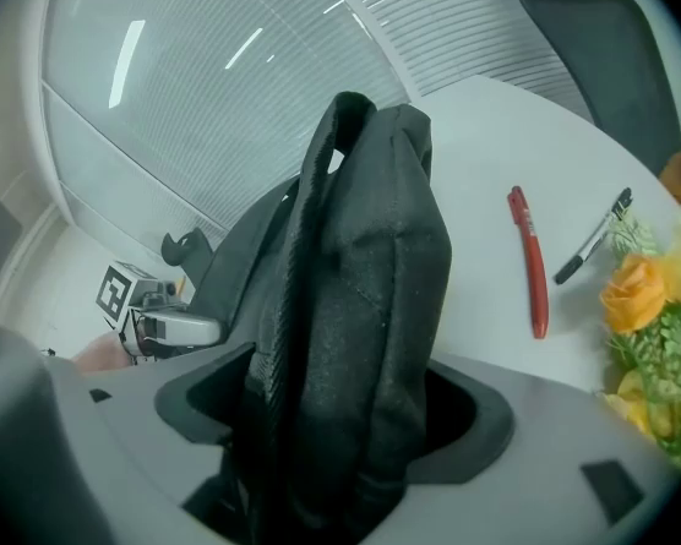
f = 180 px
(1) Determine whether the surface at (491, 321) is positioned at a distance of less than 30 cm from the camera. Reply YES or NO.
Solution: YES
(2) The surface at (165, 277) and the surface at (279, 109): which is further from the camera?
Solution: the surface at (165, 277)
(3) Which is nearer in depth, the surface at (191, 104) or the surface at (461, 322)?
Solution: the surface at (461, 322)
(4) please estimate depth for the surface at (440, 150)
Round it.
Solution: 25 cm
